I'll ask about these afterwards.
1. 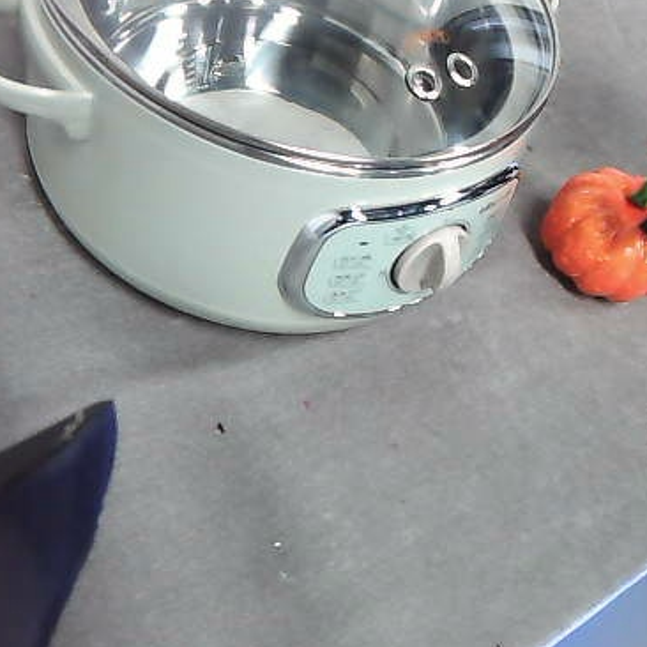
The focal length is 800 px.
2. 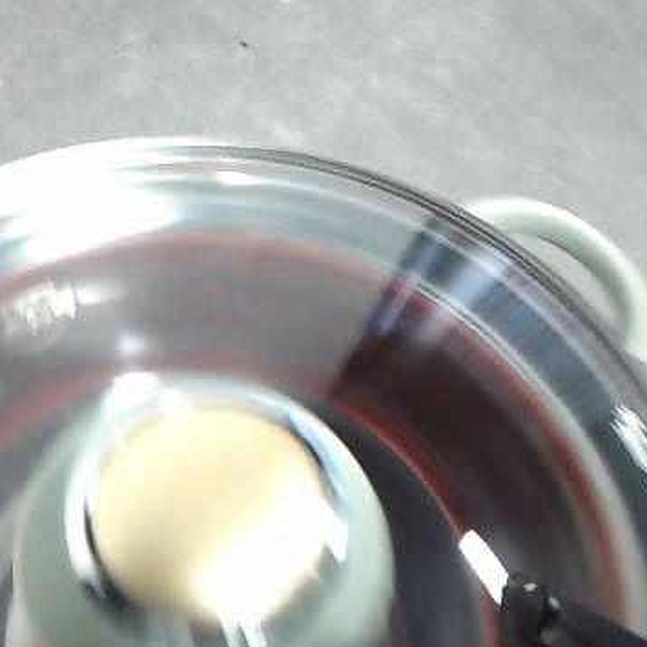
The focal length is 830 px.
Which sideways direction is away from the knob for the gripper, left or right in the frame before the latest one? left
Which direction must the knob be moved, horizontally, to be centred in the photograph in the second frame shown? right
